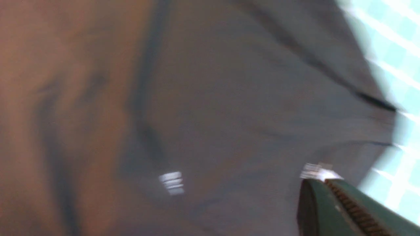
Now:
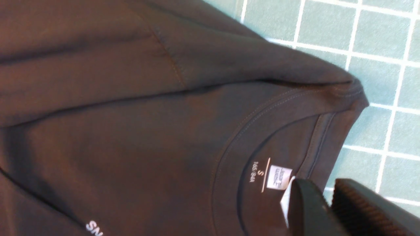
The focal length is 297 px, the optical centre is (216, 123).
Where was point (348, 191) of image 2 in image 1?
on the gripper
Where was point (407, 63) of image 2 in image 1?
out of view
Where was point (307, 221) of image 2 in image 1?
on the gripper
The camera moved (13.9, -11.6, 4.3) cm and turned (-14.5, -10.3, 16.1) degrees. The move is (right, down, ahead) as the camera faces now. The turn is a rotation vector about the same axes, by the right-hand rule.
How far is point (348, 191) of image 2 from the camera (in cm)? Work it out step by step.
In image 1: it moves with the camera, so can't triangulate
Estimated depth ≈ 9.7 cm
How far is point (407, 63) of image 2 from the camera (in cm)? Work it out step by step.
In image 1: out of view, so can't triangulate
Estimated depth ≈ 25.4 cm
